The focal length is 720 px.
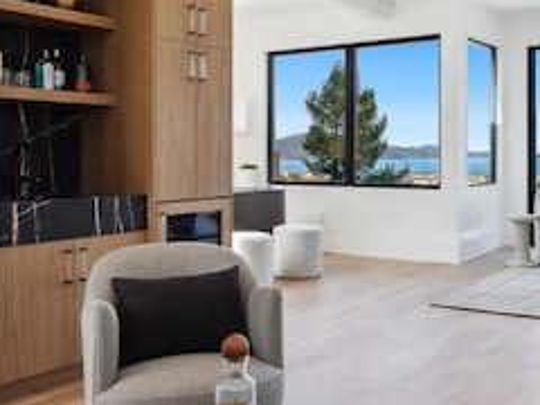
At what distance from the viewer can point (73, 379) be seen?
3983 millimetres

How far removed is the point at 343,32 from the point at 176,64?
176 inches

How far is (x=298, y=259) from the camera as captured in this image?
6.81 m

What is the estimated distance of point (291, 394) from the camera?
11.8ft

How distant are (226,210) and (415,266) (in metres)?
3.35

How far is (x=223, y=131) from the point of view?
4.57 m

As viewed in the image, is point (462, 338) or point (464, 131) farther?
point (464, 131)

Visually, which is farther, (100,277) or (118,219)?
(118,219)

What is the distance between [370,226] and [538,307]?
313 centimetres

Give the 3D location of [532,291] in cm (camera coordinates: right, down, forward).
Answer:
(218, 73, 581)

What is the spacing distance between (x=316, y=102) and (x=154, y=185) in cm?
479

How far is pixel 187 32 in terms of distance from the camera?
4.28 m

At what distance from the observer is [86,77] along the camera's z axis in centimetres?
435

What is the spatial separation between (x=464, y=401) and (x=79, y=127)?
8.99ft

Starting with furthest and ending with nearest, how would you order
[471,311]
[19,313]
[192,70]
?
[471,311]
[192,70]
[19,313]

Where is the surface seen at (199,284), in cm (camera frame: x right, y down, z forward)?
(-26, 31, 282)

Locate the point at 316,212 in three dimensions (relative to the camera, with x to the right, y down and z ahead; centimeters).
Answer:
(58, 11, 863)

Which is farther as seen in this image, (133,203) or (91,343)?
(133,203)

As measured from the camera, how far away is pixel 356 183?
8350mm

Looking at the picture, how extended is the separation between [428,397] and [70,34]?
2.94 meters

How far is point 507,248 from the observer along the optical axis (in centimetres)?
849

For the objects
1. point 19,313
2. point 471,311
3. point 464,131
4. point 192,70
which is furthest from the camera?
point 464,131

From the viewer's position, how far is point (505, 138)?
28.4 ft
